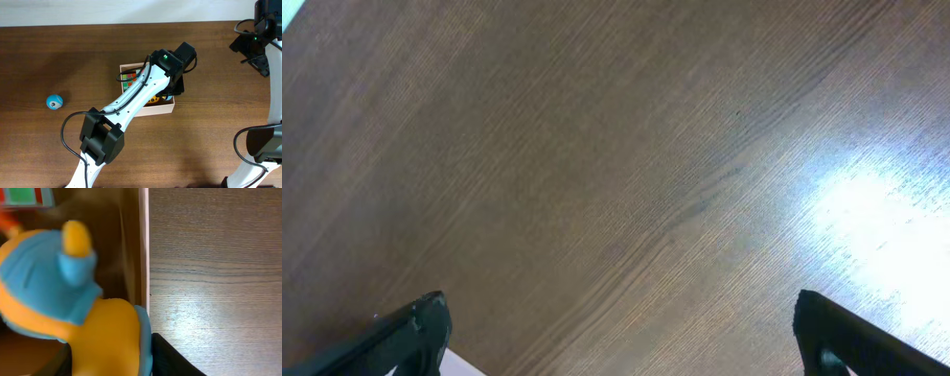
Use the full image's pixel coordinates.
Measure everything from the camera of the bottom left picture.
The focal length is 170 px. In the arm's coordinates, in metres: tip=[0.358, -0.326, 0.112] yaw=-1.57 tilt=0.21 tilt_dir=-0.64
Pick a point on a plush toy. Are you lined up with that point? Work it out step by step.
Plush toy: at (45, 287)
Spot straight below the gripper: (117, 342)
Error right in the image ≈ -0.037 m
Error up in the image ≈ 0.031 m
Image right, in the arm's axes = (cos(yaw), sin(yaw)) = (cos(-1.57), sin(-1.57)) = (0.001, -1.000)
Image up, in the arm's axes = (-sin(yaw), cos(yaw)) = (1.000, 0.001)
Move = error right × image right + error up × image up = -0.037 × (0.001, -1.000) + 0.031 × (1.000, 0.001) = (0.031, 0.037) m
Target = tip + move = (0.358, -0.326) + (0.031, 0.037) = (0.389, -0.289) m
Distance to move = √(0.031² + 0.037²) = 0.048 m
Lined up (within 0.02 m)? 0.048 ≥ 0.02, so no
